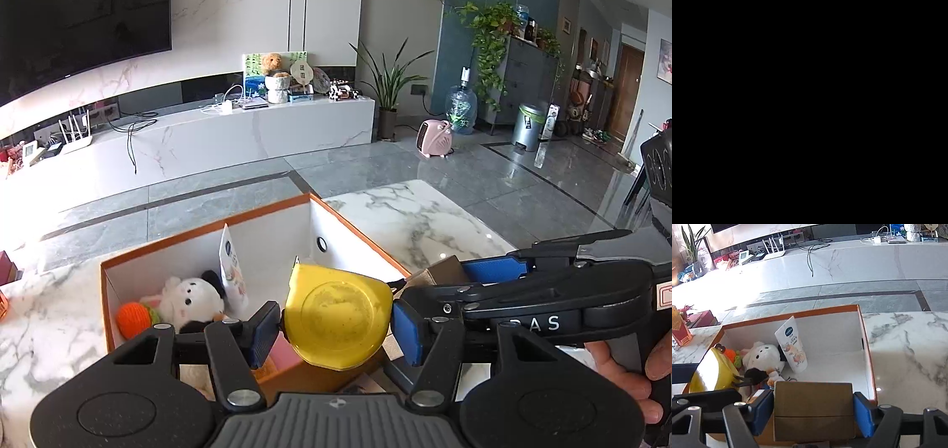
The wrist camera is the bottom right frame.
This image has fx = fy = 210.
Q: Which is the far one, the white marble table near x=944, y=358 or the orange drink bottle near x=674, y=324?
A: the orange drink bottle
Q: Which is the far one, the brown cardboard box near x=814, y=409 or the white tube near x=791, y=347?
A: the white tube
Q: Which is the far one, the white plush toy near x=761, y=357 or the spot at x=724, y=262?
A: the spot at x=724, y=262
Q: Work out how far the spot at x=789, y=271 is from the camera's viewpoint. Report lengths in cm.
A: 169.3 centimetres
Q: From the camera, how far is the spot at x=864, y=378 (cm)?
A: 37.5 centimetres
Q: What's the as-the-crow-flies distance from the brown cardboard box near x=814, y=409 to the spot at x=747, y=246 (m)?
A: 2.056 metres
